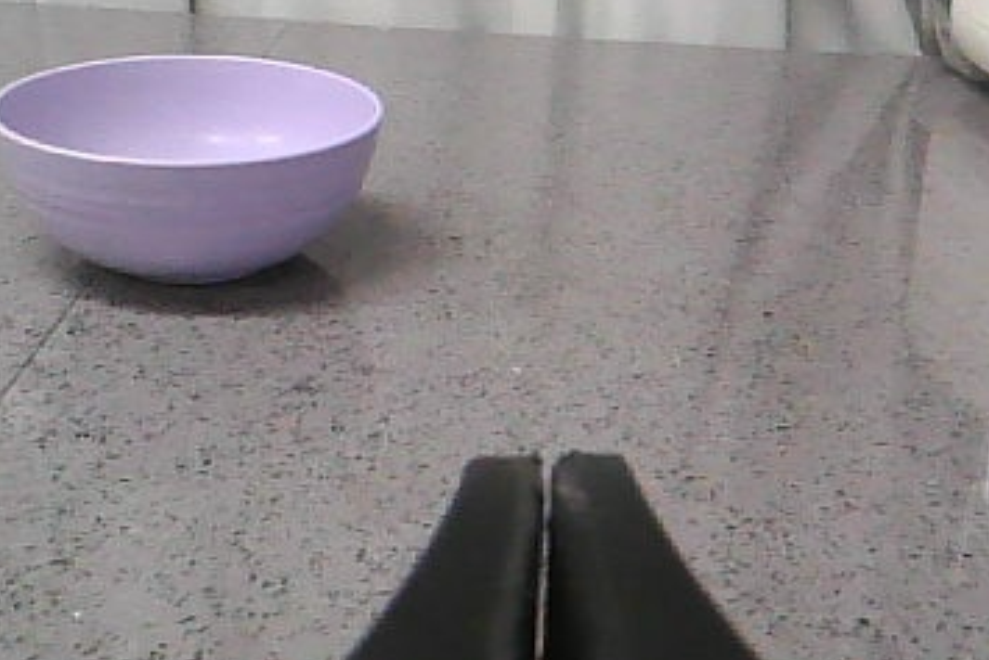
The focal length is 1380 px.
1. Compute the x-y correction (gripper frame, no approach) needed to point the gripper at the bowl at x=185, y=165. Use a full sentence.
To center the bowl at x=185, y=165 on the tool axis, the gripper moves 11.0cm to the left and 7.0cm down.
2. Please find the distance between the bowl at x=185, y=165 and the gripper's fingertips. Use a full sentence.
The bowl at x=185, y=165 is located 33.1cm from the end effector's fingertips.
